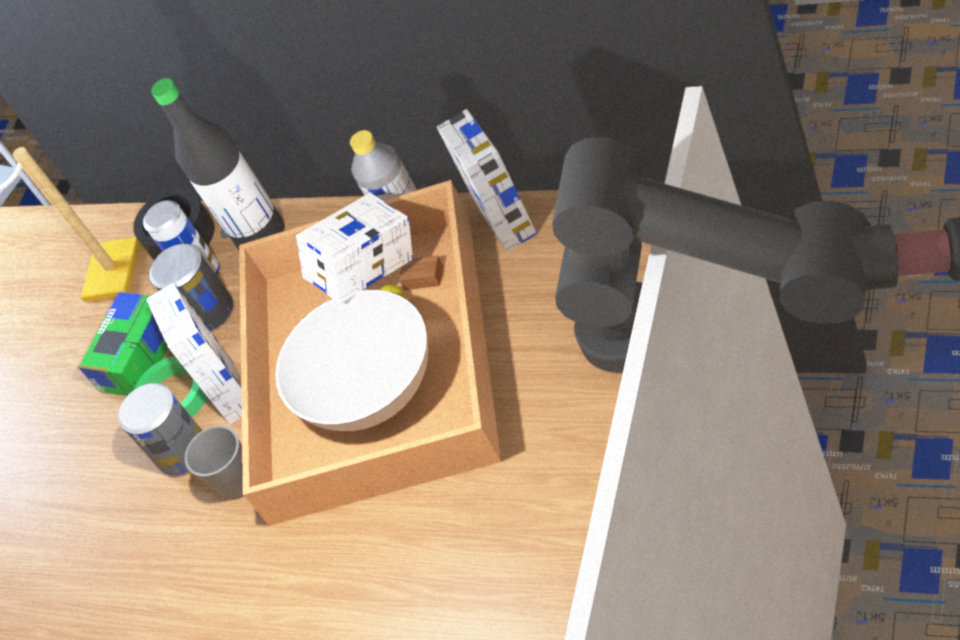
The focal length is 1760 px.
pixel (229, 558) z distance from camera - 2.1 m
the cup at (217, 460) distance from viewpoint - 2.2 m
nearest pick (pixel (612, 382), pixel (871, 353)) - Pixel (612, 382)
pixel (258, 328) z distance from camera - 2.3 m
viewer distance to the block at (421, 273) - 2.3 m
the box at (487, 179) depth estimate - 2.2 m
